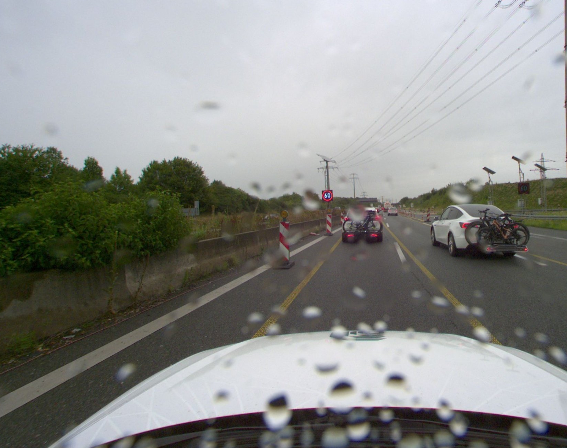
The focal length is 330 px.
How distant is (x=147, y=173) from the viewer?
66088 millimetres

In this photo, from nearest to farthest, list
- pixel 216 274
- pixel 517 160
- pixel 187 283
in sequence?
pixel 187 283, pixel 216 274, pixel 517 160

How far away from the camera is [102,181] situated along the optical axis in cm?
6070

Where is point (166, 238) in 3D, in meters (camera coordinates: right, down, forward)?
(-2.07, 0.24, 6.76)

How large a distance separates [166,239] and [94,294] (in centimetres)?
153

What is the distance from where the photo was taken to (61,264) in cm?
504

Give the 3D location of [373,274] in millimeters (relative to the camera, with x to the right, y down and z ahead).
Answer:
(2038, 1118, 7287)

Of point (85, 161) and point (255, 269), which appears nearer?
point (255, 269)

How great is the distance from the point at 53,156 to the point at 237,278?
61.9 m

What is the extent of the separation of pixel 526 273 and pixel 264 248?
7960 millimetres

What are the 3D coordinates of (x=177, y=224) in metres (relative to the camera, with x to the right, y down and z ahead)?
(-1.99, -0.01, 7.16)

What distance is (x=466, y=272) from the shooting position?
7004 millimetres

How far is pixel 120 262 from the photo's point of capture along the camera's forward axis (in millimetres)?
5701

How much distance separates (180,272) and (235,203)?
70036 millimetres

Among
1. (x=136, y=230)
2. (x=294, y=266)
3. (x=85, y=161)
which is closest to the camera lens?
(x=136, y=230)

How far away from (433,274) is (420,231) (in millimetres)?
13175

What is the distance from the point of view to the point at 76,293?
526 cm

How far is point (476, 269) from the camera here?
286 inches

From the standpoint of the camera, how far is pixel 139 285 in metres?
6.33

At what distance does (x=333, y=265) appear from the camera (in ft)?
28.9

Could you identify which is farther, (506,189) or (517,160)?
(506,189)

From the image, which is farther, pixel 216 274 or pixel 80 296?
pixel 216 274

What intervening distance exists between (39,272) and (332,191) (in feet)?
101
